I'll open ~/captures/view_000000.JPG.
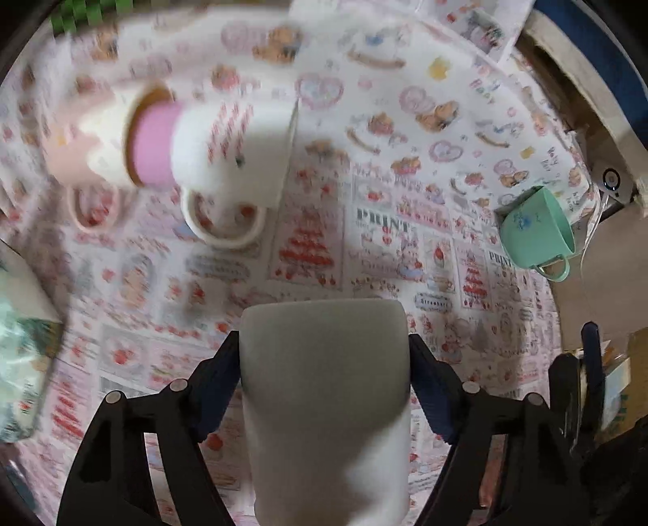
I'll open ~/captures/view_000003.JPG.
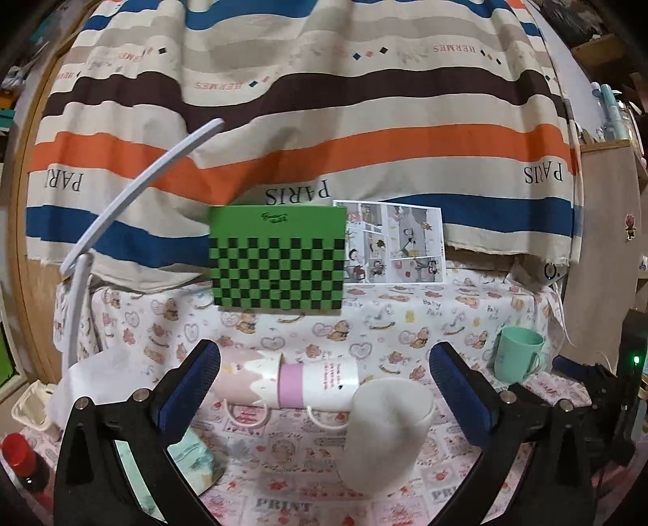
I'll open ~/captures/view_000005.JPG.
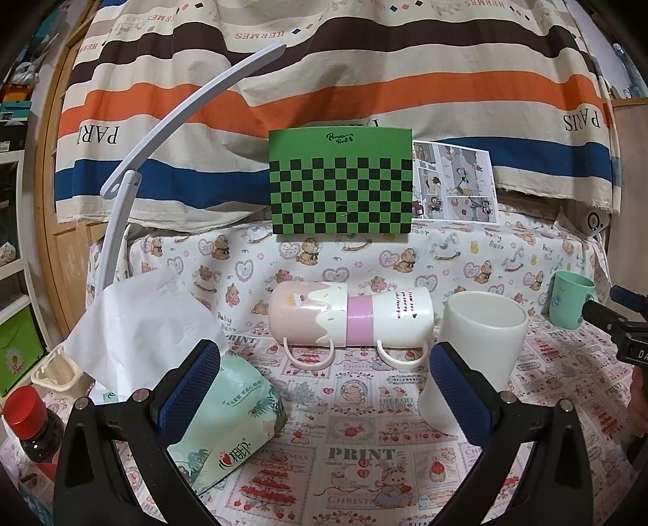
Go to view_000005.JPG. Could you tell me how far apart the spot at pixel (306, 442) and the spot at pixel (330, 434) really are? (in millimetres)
22
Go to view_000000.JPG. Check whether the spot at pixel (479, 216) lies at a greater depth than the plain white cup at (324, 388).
Yes
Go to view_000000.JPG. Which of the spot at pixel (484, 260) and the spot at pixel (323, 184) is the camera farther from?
spot at pixel (484, 260)
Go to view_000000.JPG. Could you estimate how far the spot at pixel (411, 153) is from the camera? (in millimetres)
207
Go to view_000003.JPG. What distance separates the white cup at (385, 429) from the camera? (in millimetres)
157
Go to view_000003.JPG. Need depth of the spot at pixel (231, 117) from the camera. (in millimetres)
323
